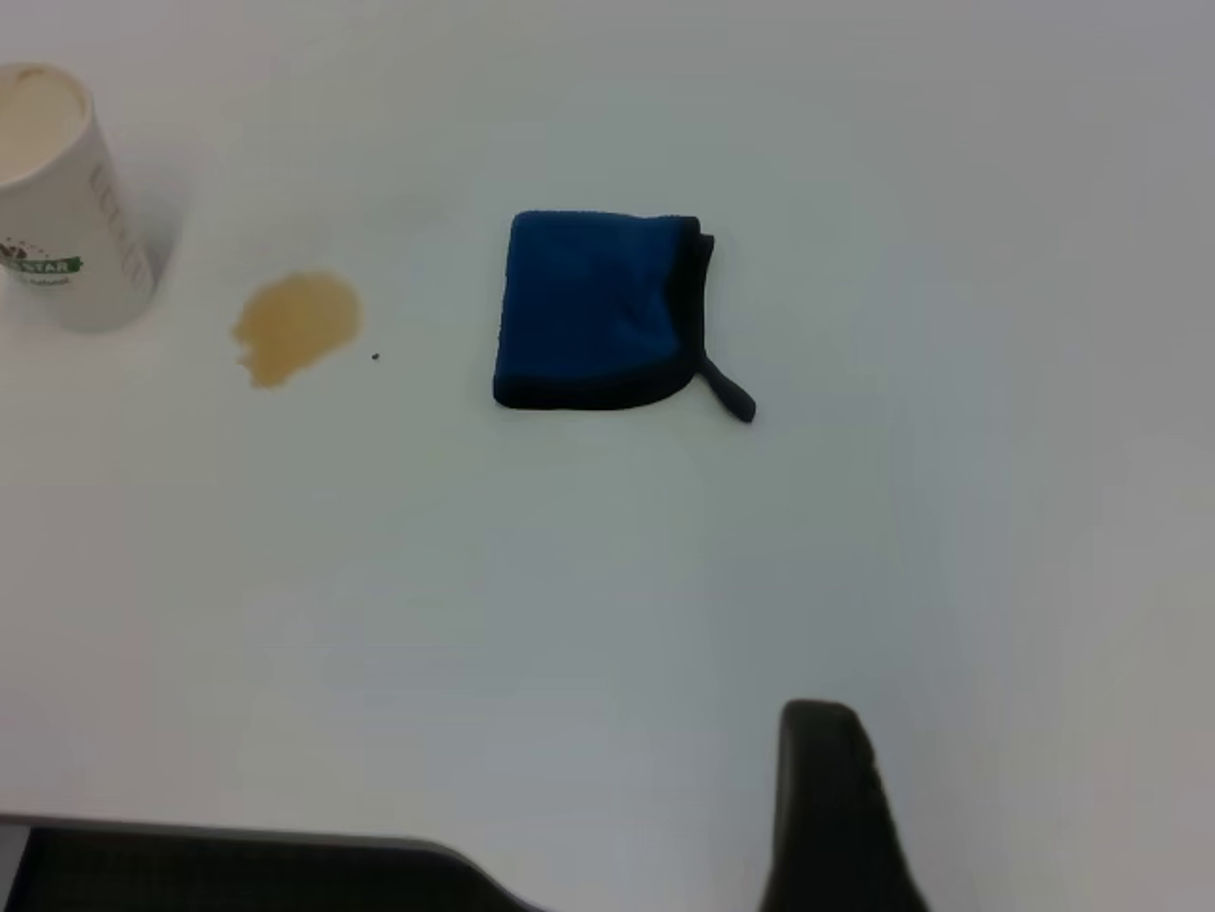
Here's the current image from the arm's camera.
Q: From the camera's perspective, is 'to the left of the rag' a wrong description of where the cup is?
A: no
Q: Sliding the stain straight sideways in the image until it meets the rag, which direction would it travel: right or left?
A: right
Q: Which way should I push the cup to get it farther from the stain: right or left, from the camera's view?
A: left
